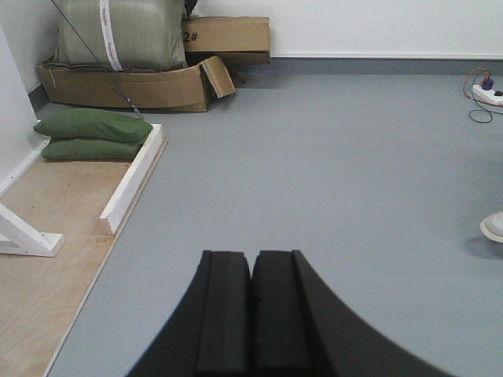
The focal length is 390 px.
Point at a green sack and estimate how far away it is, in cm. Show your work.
Position in the image: (71, 123)
Edges: (92, 138), (94, 109)
Size in pixels = sqrt((94 - 92)**2 + (138 - 109)**2) = 29 px
Physical size ~ 12.7 cm
Depth = focal length * physical size / size in pixels = 390 * 12.7 / 29 = 170.8 cm
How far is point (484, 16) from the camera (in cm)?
225.2
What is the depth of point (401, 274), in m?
1.23
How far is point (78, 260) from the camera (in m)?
1.29
